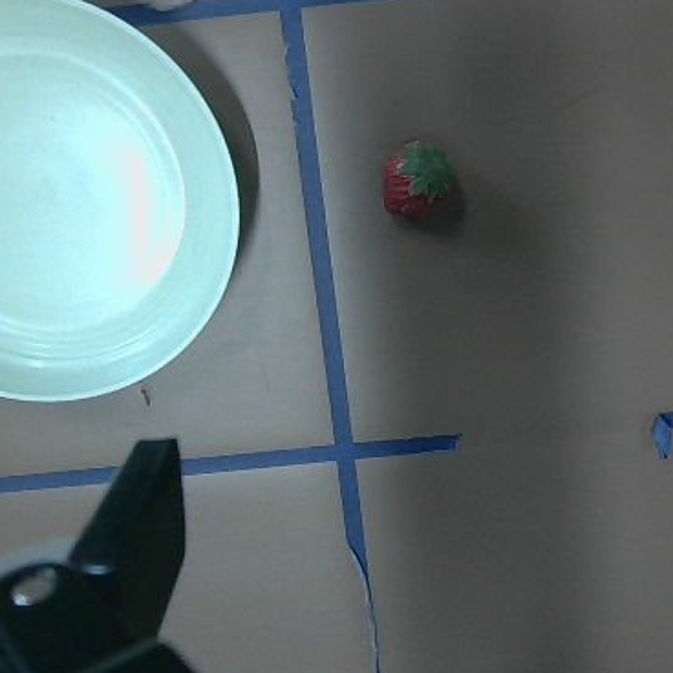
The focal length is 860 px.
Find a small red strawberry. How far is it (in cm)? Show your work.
Pixel: (419, 174)
Edges: (419, 141), (419, 214)
Size in pixels = 214 - 141 = 73 px
Real size ≈ 3.4 cm
Depth = focal length * real size / size in pixels = 860 * 3.4 / 73 = 40.1 cm
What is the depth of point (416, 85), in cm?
40.2
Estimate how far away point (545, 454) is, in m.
0.46
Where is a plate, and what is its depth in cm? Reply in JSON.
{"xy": [24, 192], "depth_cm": 41.2}
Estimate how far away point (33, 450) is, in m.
0.46
